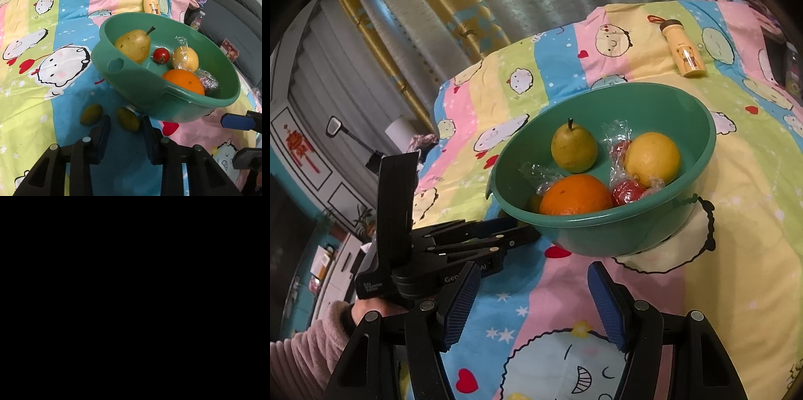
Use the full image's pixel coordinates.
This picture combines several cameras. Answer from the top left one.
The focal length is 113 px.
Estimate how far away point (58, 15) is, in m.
0.28
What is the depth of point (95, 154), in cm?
6.4
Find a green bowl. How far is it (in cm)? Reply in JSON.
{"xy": [146, 88], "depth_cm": 6.7}
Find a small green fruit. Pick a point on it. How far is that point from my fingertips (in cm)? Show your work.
Where the fingertips would meet: pixel (128, 119), depth ≈ 13.1 cm
Small green fruit: pixel (128, 119), depth ≈ 11.4 cm
Ahead = object depth − fingertip depth = 11.4 − 13.1 = -1.7 cm
Right of the fingertips ≈ 0.0 cm
Down from the fingertips ≈ -0.5 cm
Straight-line distance = √(ahead² + right² + down²) = √((-1.7)² + 0.0² + (-0.5)²) = 1.8 cm
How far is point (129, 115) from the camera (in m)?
0.12
